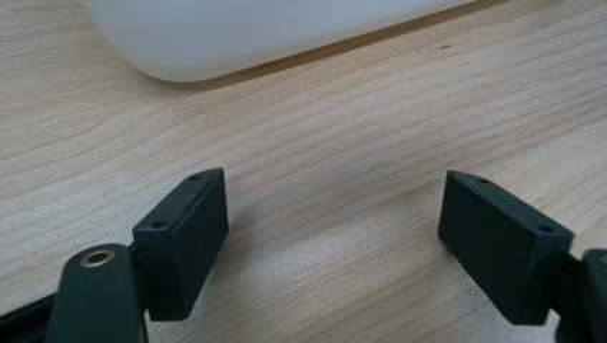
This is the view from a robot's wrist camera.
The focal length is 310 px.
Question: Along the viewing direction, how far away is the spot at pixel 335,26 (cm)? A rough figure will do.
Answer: The camera is 13 cm from the spot at pixel 335,26.

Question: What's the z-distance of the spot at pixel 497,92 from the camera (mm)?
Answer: The camera is 136 mm from the spot at pixel 497,92.

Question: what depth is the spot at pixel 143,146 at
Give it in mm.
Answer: About 124 mm.

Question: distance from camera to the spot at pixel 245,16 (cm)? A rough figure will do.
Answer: I'd estimate 11 cm.

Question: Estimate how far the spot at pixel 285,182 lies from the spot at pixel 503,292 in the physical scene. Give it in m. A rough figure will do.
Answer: 0.07 m or so.

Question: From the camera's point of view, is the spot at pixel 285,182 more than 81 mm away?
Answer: yes

